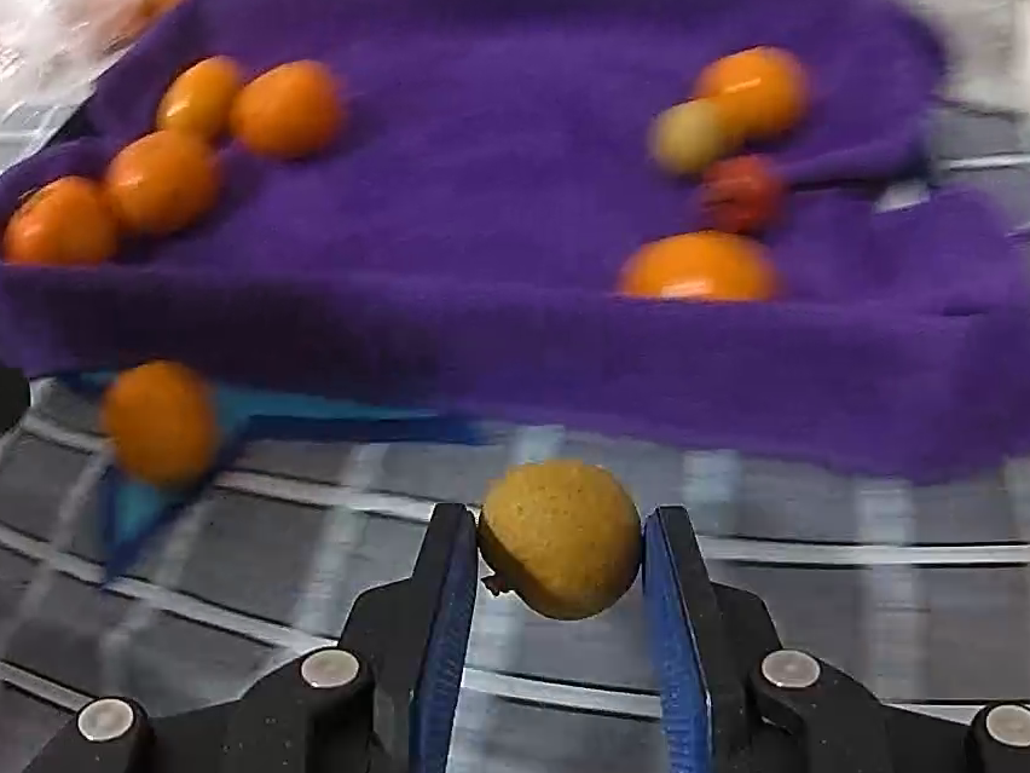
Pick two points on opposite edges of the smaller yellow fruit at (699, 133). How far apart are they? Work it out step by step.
Physical size ≈ 2.7 cm
Endpoints: (653, 157), (726, 120)
Apparent size = sqrt((726 - 653)^2 + (157 - 120)^2) = 82 px
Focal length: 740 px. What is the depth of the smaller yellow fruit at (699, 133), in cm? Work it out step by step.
Depth = focal length * physical size / apparent size = 740 * 2.7 / 82 = 24.4 cm
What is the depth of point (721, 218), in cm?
21.4
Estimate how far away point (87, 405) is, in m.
0.203
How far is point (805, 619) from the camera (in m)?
0.146
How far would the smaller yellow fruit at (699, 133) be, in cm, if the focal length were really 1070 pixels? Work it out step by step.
Depth = focal length * physical size / apparent size = 1070 * 2.7 / 82 = 35.2 cm
